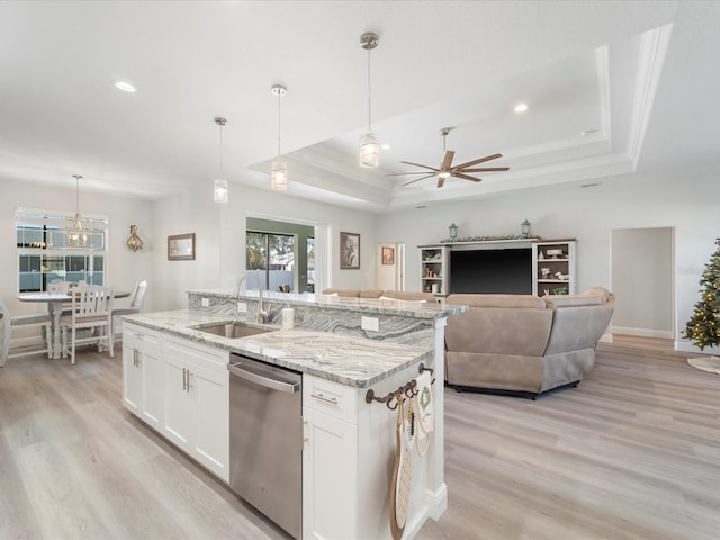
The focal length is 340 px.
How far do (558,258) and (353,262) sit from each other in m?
4.00

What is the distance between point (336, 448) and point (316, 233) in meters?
5.99

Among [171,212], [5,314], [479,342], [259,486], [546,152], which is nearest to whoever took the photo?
[259,486]

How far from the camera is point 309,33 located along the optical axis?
1.97 m

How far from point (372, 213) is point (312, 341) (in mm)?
6265

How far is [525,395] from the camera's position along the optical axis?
11.0 ft

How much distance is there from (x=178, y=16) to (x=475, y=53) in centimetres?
172

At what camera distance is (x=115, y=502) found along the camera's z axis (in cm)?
187

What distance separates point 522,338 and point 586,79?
249 centimetres

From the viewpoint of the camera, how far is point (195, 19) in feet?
6.08

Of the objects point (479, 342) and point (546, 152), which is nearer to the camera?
point (479, 342)

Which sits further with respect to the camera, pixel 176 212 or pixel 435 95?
pixel 176 212

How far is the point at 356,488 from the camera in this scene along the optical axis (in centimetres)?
133

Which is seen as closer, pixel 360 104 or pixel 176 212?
pixel 360 104

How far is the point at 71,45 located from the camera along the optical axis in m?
2.07

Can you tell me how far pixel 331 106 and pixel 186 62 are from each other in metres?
1.07

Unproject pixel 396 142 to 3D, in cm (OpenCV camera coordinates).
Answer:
(51, -178, 471)

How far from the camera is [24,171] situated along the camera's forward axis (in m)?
4.71

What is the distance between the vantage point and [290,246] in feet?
28.8

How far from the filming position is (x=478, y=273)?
680 cm

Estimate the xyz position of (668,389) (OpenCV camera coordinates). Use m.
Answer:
(3.19, 1.24, 3.48)

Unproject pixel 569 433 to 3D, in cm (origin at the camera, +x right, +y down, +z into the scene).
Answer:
(162, 127, 261)

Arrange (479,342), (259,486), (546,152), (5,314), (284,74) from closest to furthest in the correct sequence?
(259,486)
(284,74)
(479,342)
(5,314)
(546,152)
